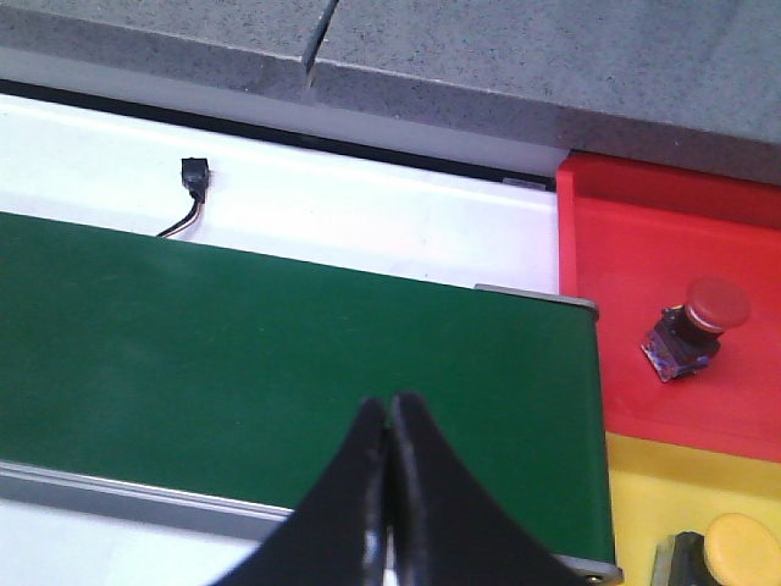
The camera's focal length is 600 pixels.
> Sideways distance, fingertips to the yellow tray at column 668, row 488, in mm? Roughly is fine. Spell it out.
Right one hundred seventy-one millimetres
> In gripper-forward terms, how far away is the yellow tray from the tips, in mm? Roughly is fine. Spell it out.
Two hundred eleven millimetres
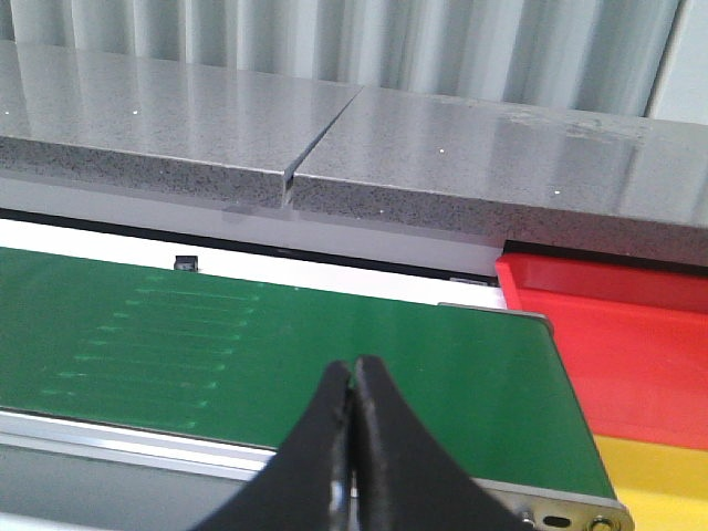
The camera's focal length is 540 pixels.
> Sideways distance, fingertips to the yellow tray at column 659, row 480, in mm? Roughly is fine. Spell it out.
Right one hundred eighty-one millimetres
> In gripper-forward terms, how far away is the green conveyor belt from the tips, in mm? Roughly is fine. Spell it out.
One hundred seventy millimetres
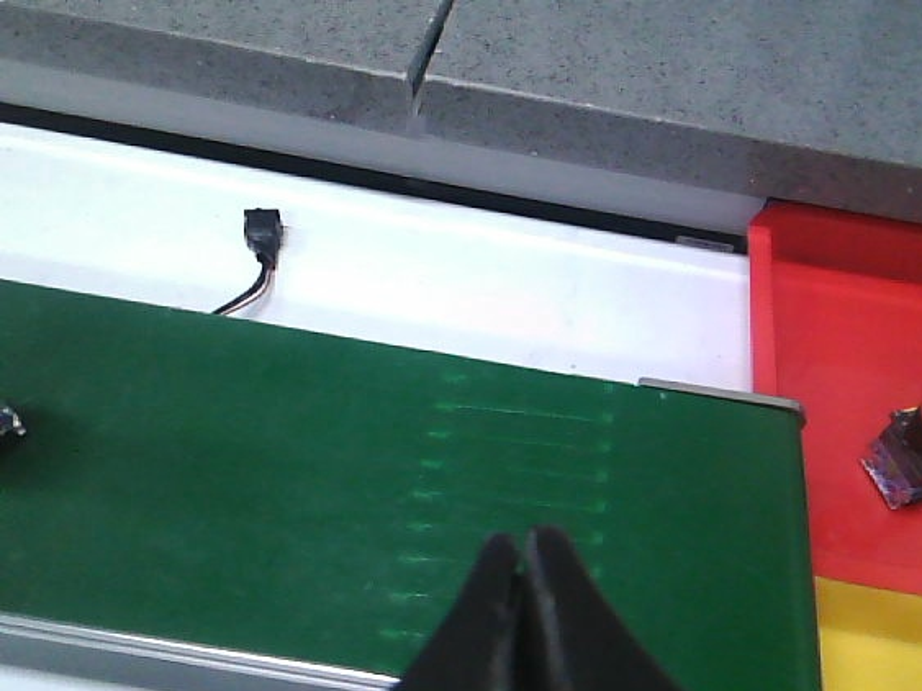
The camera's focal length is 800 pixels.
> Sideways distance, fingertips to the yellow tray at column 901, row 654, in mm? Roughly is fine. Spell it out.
Right one hundred seventy-five millimetres
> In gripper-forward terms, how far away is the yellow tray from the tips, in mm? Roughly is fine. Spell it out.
Two hundred fourteen millimetres
